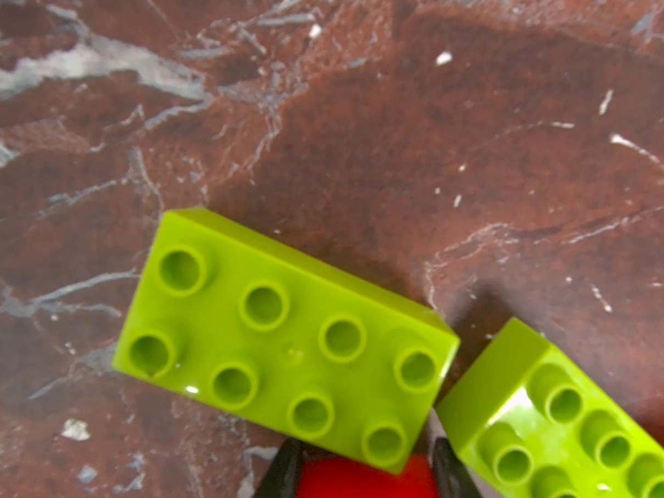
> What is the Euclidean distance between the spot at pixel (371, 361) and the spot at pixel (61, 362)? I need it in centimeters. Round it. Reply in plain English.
8 centimeters
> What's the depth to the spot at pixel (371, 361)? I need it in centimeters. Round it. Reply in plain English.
Looks like 7 centimeters.
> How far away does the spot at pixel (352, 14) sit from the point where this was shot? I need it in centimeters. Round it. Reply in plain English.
Roughly 9 centimeters from the viewpoint.
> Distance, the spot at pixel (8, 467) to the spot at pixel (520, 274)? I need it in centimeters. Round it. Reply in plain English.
They're about 14 centimeters apart.
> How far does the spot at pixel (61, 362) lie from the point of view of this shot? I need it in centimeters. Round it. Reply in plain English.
10 centimeters, roughly.
